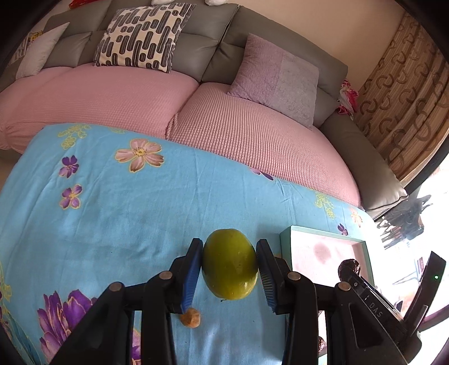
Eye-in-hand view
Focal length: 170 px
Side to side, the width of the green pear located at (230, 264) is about 1.3 inches.
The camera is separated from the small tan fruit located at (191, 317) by 6.0 inches.
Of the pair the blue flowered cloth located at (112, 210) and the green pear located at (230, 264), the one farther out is the blue flowered cloth.
